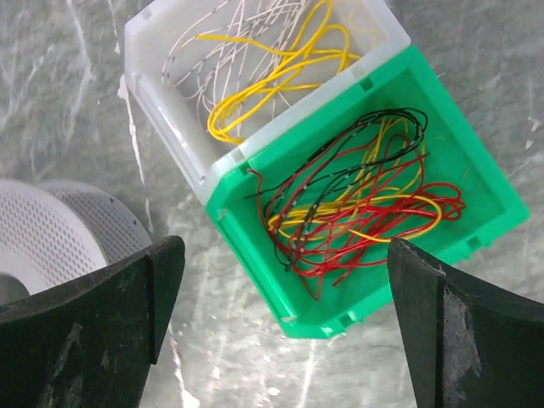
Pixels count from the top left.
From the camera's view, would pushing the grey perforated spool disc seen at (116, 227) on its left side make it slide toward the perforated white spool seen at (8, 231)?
No.
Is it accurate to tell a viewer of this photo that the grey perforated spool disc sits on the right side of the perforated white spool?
Yes.
